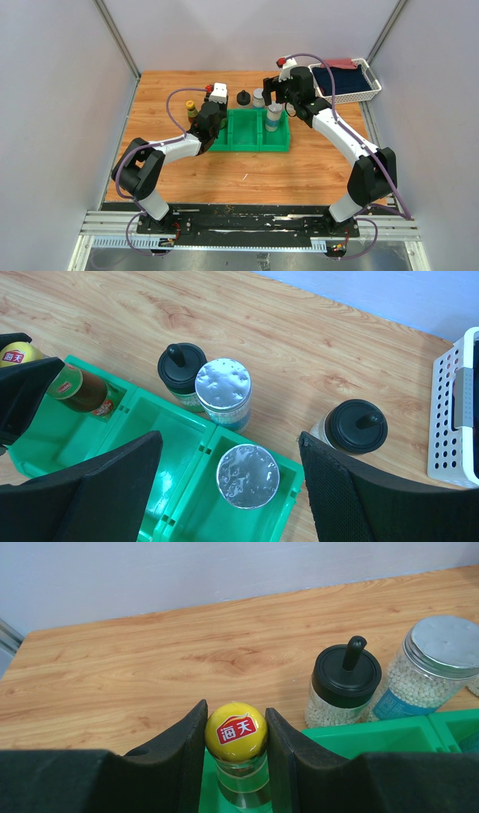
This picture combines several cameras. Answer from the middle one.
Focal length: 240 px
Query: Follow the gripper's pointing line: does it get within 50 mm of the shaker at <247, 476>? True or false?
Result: false
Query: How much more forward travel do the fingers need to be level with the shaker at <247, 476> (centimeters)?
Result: 1.0 cm
